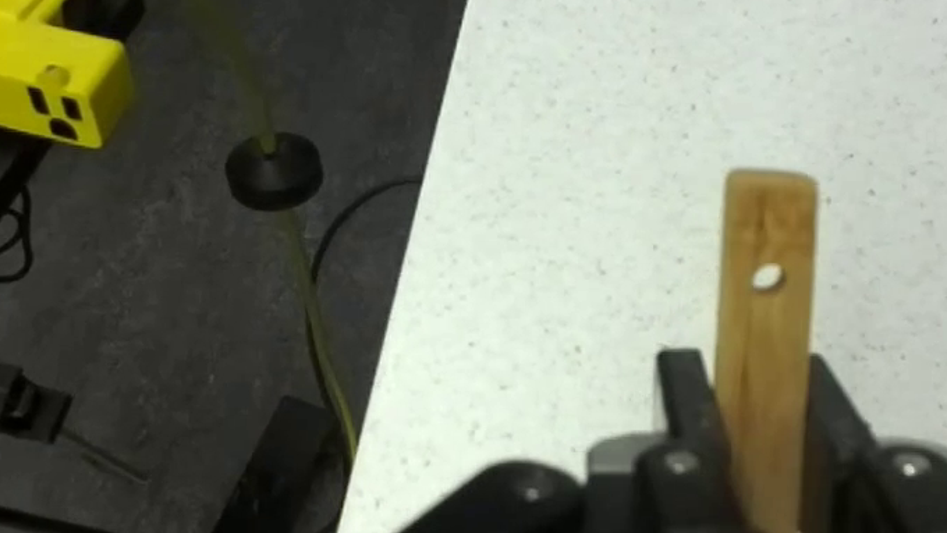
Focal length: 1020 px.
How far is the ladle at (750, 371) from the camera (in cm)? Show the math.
True span ≈ 1.3 cm
Edge pixels: (713, 370), (808, 375)
Apparent span = √((808 - 713)² + (375 - 370)²) = 95 px
Distance = focal length · true span / apparent span = 1020 · 1.3 / 95 = 14.0 cm
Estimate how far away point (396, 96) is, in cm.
142.5
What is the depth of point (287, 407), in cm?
115.9
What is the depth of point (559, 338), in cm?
36.8
